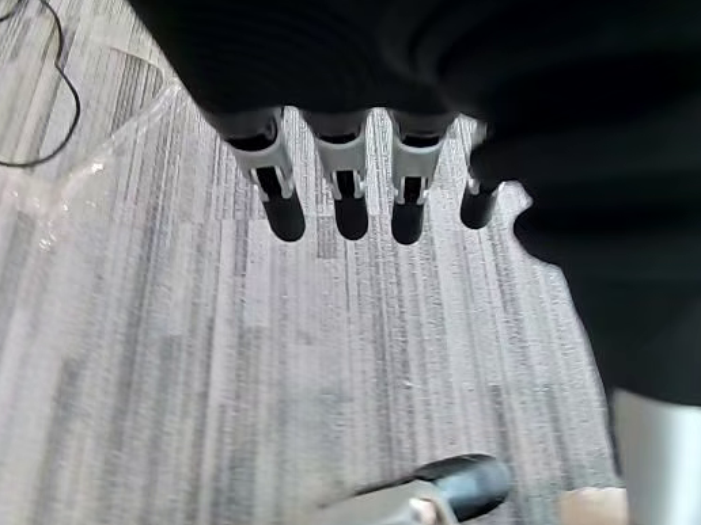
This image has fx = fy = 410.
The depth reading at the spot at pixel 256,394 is forty-eight centimetres.
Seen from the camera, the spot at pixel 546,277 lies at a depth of fifty-five centimetres.
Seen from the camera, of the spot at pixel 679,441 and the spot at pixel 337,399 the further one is the spot at pixel 337,399.
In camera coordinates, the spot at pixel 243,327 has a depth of fifty-one centimetres.
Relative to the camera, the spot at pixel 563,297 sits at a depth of fifty-four centimetres.
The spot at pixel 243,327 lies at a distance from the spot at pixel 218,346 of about four centimetres.
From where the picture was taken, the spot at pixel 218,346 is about fifty centimetres away.
